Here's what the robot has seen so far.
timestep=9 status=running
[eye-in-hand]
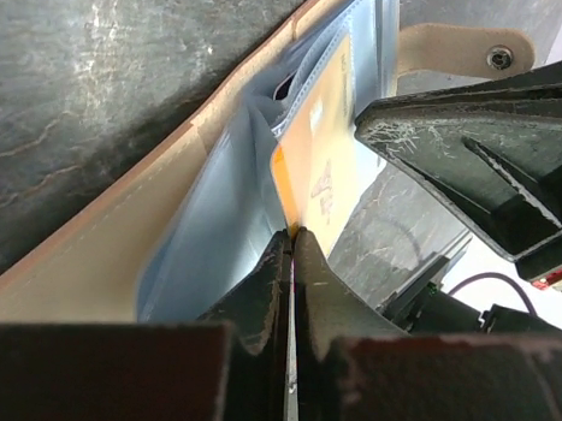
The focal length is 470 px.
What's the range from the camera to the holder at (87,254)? I'd say 10 centimeters.
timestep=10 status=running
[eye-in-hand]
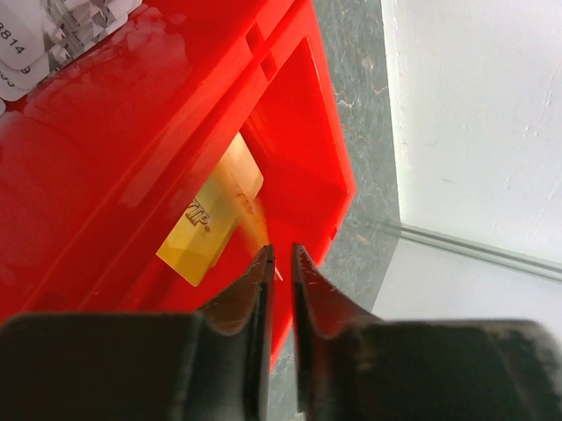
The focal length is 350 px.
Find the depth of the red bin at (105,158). About 8 centimeters from the camera.
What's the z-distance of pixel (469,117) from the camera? Roughly 48 centimeters from the viewpoint.
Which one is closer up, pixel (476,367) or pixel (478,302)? Pixel (476,367) is closer.
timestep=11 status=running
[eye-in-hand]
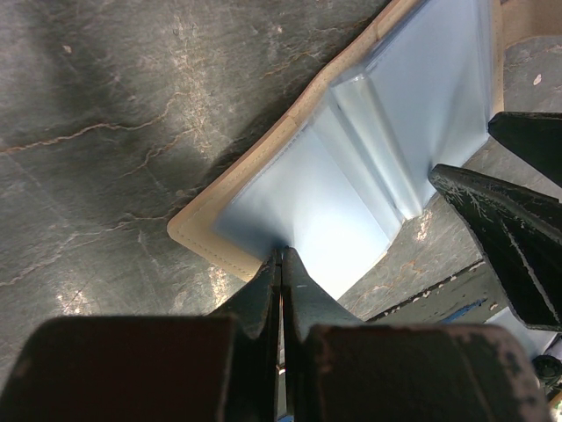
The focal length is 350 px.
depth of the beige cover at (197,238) I'd say 13 centimeters.
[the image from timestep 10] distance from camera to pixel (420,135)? Close to 55 centimeters.
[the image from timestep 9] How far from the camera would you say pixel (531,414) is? That's 3 centimeters.
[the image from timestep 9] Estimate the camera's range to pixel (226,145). Depth: 12 centimeters.
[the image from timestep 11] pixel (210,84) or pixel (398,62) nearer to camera Pixel (210,84) is closer.
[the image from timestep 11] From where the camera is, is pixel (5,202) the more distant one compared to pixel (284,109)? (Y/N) N
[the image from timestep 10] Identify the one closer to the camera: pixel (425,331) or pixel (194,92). Pixel (425,331), I think.
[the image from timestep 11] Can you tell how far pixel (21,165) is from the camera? Maybe 9 centimeters.
